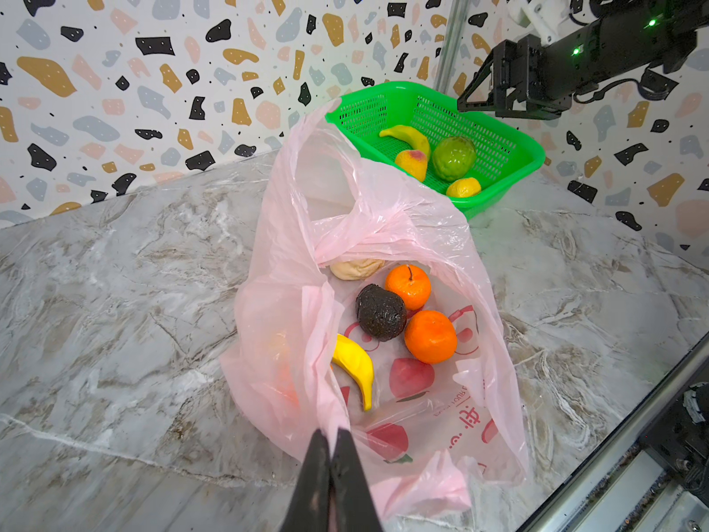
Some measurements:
depth reading for the spot at column 539, row 449: 13 inches
closest to lens, the spot at column 59, row 301 or the spot at column 146, row 506: The spot at column 146, row 506
true distance the spot at column 59, row 301 to the spot at column 319, row 79: 24 inches
distance camera to the spot at column 538, row 292: 18 inches
the spot at column 58, row 325 distance from viewpoint: 15 inches
estimated depth of the spot at column 161, row 244: 19 inches
the spot at column 319, row 79 z distance from camera: 27 inches
